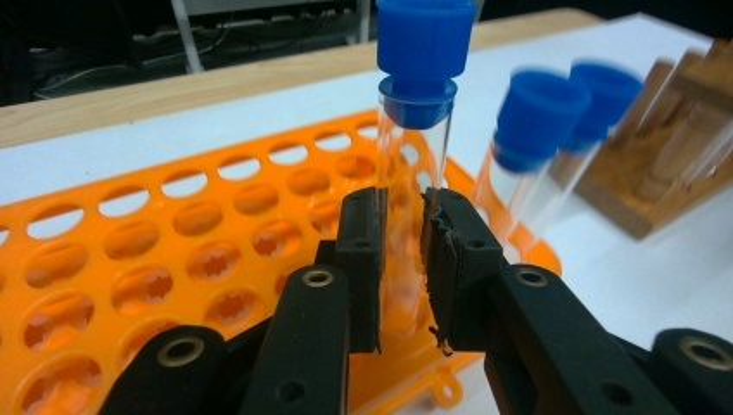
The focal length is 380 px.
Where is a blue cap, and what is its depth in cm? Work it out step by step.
Position in the image: (545, 104)
Opposite edges: (511, 169), (558, 76)
Size in the image = sqrt((558 - 511)^2 + (169 - 76)^2) = 104 px
Actual size: about 2.1 cm
Depth = focal length * actual size / size in the image = 380 * 2.1 / 104 = 7.7 cm
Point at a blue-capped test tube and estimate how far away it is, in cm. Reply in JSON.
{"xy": [424, 26], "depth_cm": 5.4}
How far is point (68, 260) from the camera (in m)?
0.127
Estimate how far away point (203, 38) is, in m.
1.779
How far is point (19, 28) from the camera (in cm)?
145.6
